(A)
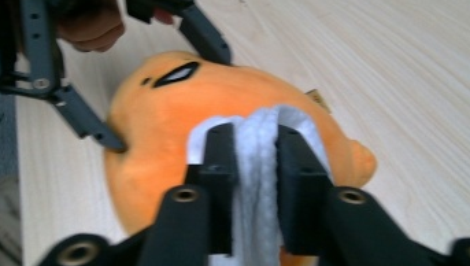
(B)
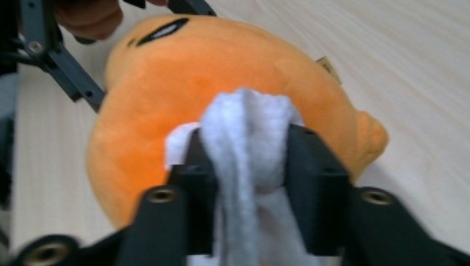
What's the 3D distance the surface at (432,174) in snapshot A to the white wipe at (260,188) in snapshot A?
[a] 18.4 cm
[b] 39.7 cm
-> [a]
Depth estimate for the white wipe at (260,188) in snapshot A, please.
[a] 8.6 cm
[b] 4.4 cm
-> [a]
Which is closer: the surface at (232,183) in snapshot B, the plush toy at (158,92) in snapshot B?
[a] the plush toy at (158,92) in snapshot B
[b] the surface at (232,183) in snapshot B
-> [b]
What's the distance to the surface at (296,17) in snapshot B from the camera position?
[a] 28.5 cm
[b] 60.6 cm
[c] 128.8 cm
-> [a]
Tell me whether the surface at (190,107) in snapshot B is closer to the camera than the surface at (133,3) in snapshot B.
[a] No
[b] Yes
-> [b]
